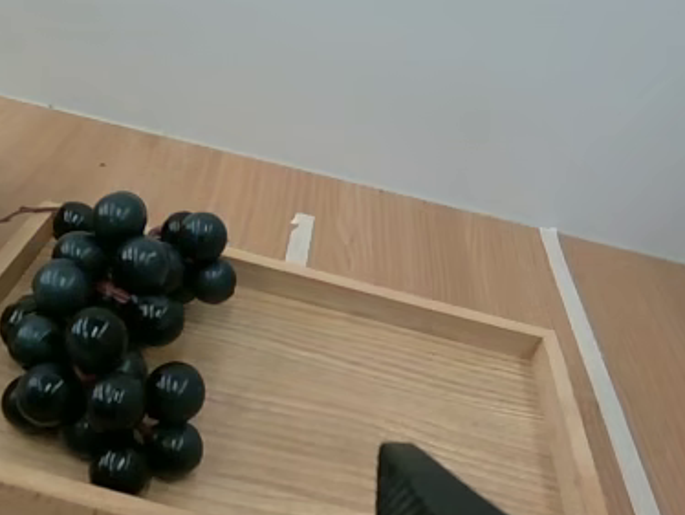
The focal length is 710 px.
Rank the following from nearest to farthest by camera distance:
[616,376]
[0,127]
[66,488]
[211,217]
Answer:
[66,488], [211,217], [616,376], [0,127]

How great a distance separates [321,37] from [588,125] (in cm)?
17.5

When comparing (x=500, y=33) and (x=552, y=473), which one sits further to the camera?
(x=500, y=33)

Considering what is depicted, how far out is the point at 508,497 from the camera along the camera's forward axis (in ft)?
0.926

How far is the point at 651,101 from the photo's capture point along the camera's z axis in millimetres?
454

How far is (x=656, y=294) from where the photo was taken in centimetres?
46.6

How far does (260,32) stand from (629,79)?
22.3 centimetres

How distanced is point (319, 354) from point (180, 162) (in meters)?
0.195

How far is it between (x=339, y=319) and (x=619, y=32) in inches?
9.55

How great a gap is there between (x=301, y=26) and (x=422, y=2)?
7.3 centimetres

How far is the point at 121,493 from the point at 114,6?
0.325 meters

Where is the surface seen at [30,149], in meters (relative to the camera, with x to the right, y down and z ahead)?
(-0.192, -0.067, 0.420)

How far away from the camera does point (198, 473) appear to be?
25.1cm

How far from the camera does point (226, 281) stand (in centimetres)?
30.0

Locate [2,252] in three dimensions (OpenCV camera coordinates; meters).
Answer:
(-0.151, -0.003, 0.300)

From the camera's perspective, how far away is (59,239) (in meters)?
0.268

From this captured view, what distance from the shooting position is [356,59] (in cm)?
44.6

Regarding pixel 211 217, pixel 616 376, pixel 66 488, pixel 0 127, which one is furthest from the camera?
pixel 0 127

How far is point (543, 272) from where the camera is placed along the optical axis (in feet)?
1.491

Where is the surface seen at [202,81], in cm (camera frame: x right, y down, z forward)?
(-9.2, -11.5, 45.9)

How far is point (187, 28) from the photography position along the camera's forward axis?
440 mm

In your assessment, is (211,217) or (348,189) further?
(348,189)

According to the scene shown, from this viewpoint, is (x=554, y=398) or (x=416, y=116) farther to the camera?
(x=416, y=116)
